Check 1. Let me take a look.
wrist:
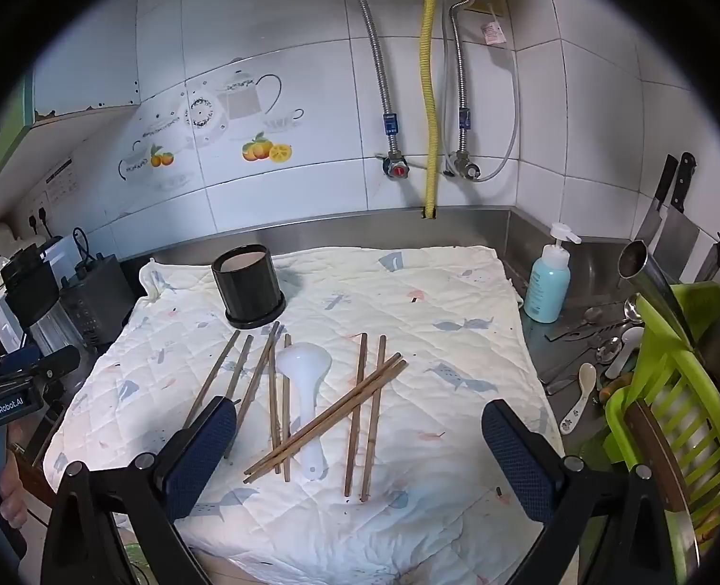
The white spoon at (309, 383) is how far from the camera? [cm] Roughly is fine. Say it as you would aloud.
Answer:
Thirty-five centimetres.
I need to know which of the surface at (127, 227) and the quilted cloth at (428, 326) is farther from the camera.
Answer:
The surface at (127, 227).
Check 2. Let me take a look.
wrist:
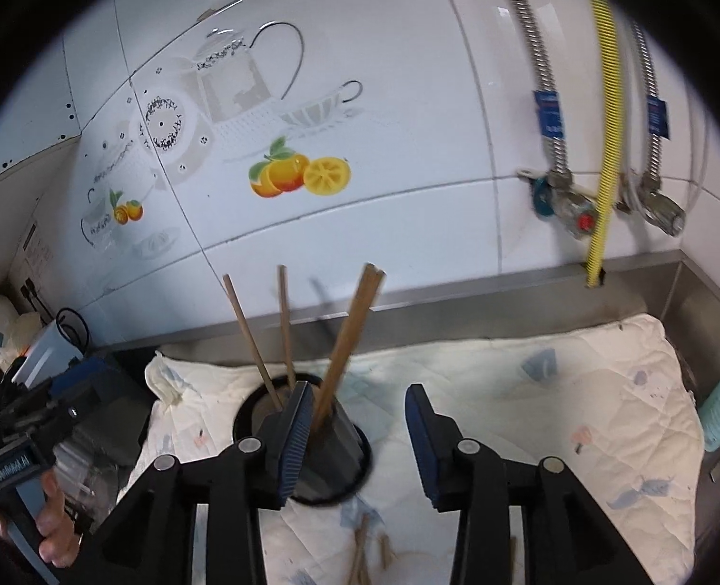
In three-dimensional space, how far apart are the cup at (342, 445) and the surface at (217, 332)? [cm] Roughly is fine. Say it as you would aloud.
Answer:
Twenty-four centimetres.
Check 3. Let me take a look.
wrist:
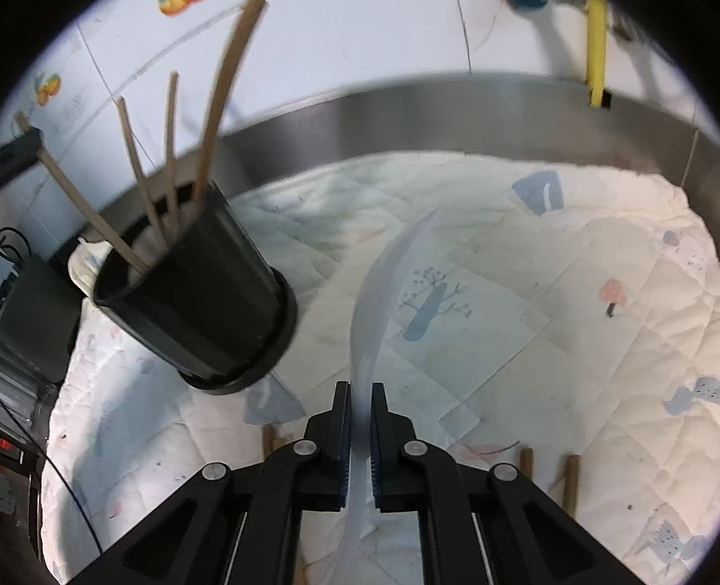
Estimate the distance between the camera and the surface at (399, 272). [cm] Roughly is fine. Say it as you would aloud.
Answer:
Twenty centimetres.
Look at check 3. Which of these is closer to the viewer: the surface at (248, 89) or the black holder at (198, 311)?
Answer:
The black holder at (198, 311).
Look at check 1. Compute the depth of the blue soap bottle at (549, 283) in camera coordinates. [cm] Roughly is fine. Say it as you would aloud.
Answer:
Thirty-eight centimetres.
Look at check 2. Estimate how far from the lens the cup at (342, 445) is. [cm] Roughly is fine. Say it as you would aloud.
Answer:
Twenty-two centimetres.
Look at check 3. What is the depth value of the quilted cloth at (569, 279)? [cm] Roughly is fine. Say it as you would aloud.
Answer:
Sixteen centimetres.
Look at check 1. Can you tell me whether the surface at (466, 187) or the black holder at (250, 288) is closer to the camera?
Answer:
The black holder at (250, 288).
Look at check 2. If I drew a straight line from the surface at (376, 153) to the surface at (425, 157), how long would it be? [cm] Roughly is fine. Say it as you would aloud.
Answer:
Four centimetres.
